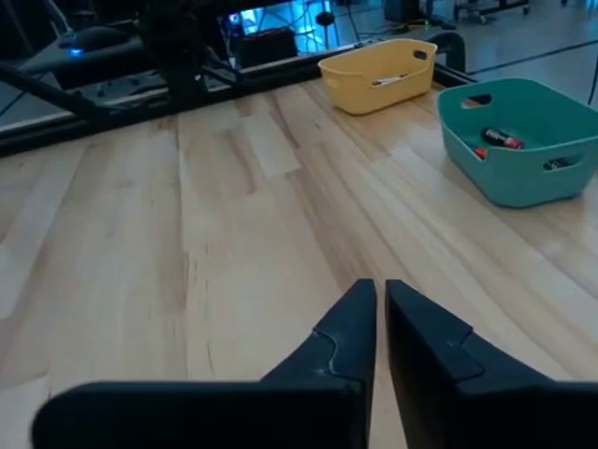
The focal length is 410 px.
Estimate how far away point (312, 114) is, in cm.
58.2
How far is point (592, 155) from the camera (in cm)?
30.5
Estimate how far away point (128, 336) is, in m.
0.285
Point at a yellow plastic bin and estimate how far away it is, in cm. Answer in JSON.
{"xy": [401, 64], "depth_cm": 62.1}
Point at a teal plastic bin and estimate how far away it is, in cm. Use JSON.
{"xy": [535, 175], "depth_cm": 30.7}
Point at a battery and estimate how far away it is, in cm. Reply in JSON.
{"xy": [492, 135], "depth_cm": 41.8}
